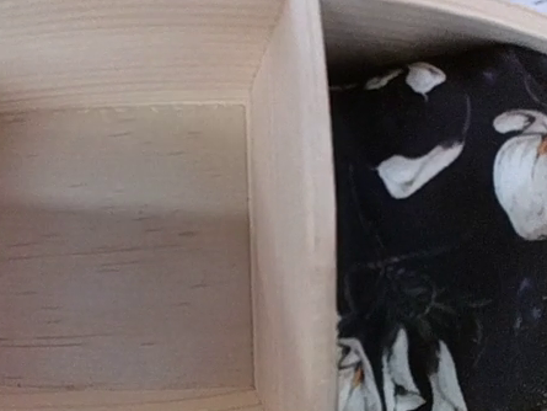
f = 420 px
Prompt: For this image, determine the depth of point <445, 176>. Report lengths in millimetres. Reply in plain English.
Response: Measured from the camera, point <445, 176> is 66 millimetres away.

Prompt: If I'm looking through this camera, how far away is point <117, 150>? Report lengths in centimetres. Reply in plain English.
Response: Along the camera's viewing axis, point <117, 150> is 10.3 centimetres out.

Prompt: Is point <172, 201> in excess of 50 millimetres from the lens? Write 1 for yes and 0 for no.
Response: 1

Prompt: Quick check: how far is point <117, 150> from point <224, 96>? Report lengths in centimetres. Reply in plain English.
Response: From point <117, 150> to point <224, 96> it is 3.1 centimetres.

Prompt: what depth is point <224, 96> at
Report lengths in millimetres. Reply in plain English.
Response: Point <224, 96> sits 104 millimetres from the camera.

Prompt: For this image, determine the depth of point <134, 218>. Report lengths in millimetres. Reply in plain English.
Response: The depth of point <134, 218> is 102 millimetres.

